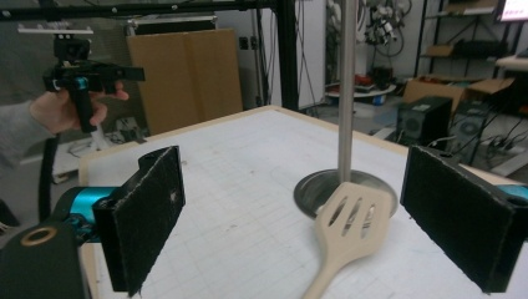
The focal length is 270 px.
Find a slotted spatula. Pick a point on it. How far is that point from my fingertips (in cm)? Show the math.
Where the fingertips would meet: pixel (285, 165), depth ≈ 11.2 cm
Slotted spatula: pixel (354, 214), depth ≈ 32.5 cm
Ahead = object depth − fingertip depth = 32.5 − 11.2 = 21.3 cm
Right of the fingertips ≈ 10.0 cm
Down from the fingertips ≈ 7.3 cm
Distance = √(ahead² + right² + down²) = √(21.3² + 10.0² + 7.3²) = 24.6 cm
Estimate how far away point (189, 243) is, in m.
0.34
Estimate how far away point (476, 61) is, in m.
2.76
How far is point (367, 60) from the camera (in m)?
3.54
